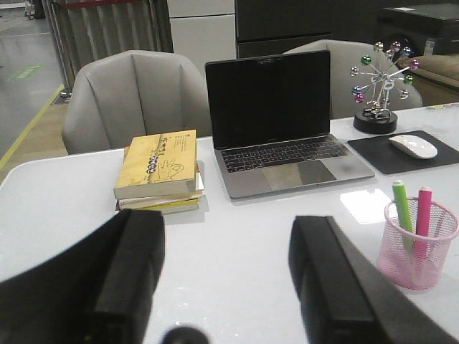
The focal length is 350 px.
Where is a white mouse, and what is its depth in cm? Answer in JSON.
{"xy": [412, 145], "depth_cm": 79.2}
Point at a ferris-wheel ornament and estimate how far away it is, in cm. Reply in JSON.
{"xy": [376, 120], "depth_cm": 90.1}
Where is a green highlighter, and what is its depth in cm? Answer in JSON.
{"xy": [399, 189], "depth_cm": 48.2}
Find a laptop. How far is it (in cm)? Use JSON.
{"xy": [275, 145], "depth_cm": 85.6}
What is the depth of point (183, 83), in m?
1.145
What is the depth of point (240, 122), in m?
0.844
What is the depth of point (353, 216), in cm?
62.5
